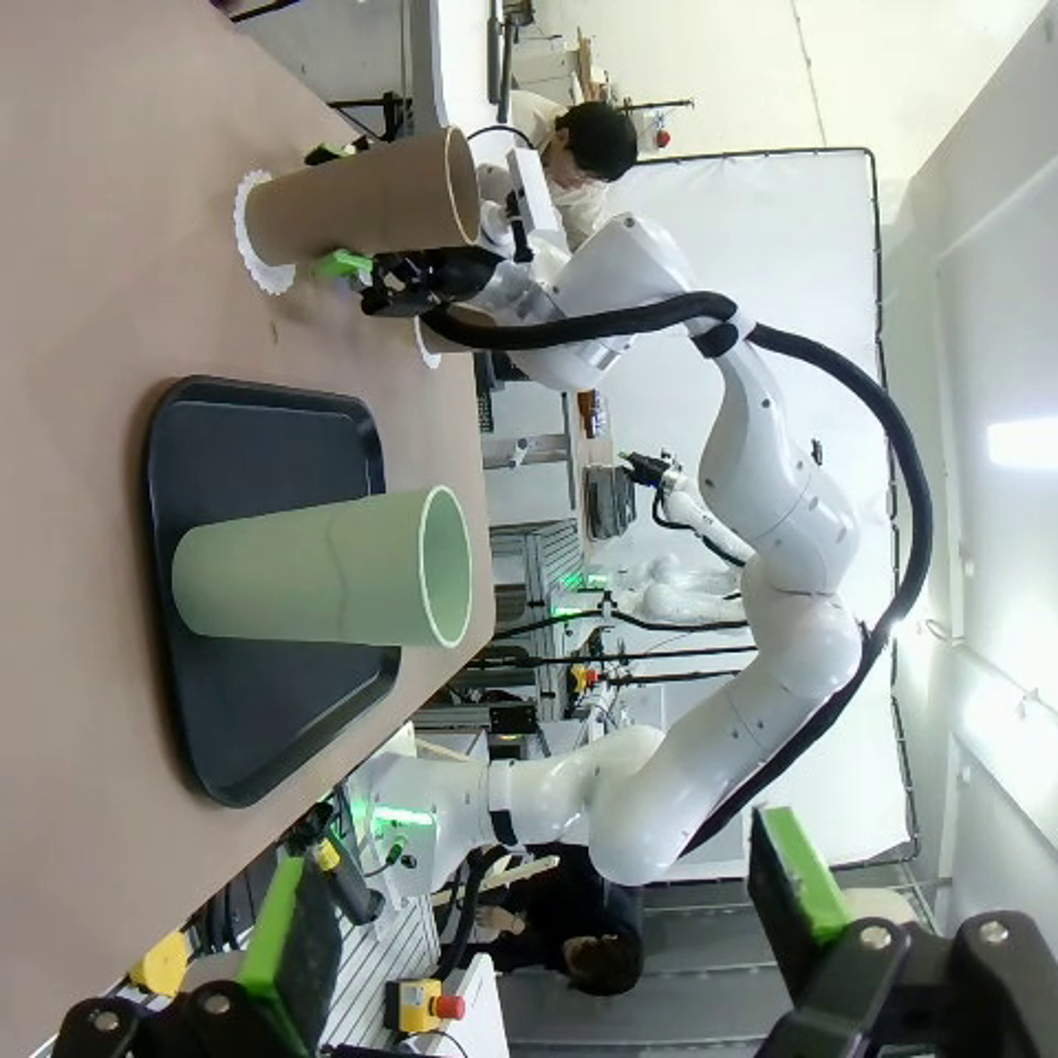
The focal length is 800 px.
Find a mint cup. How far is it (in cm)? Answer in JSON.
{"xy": [309, 569], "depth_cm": 39.5}
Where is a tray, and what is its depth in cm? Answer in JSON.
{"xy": [267, 430], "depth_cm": 54.3}
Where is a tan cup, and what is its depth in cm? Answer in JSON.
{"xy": [364, 201], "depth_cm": 48.8}
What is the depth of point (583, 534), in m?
2.422
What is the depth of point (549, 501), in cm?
297.2
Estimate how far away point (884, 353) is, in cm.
340.2
